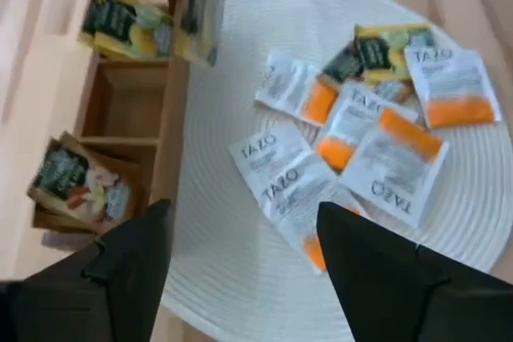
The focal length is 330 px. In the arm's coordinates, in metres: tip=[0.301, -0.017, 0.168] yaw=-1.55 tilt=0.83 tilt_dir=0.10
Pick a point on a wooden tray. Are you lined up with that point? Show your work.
Wooden tray: at (130, 112)
Going straight down, the gripper lands at: (256, 283)
Gap right in the image: about -0.109 m
Gap up in the image: about 0.149 m
Image right, in the arm's axes = (cos(yaw), sin(yaw)) = (cos(-1.55), sin(-1.55)) = (0.021, -1.000)
Image up, in the arm's axes = (-sin(yaw), cos(yaw)) = (1.000, 0.021)
Move = gap right * image right + gap up * image up = -0.109 * (0.021, -1.000) + 0.149 * (1.000, 0.021) = (0.147, 0.112) m
Target = tip + move = (0.301, -0.017) + (0.147, 0.112) = (0.448, 0.095) m
Length of the move = sqrt(0.147^2 + 0.112^2) = 0.185 m
Lined up (within 0.02 m)? 0.185 >= 0.02, so no
